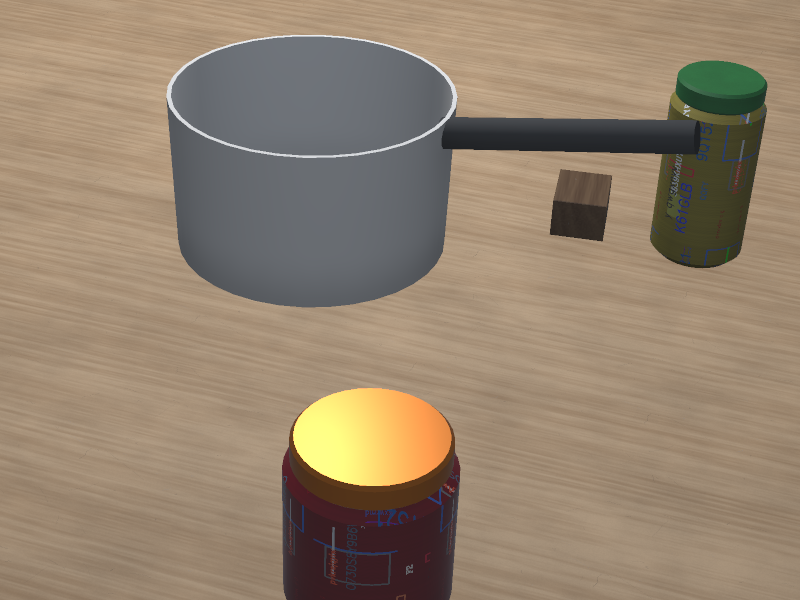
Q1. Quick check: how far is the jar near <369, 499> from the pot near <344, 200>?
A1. 31.2 centimeters.

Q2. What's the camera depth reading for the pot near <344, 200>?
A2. 95.8 centimeters.

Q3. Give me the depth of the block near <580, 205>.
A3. 107.8 centimeters.

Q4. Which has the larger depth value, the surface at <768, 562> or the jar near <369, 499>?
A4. The surface at <768, 562>.

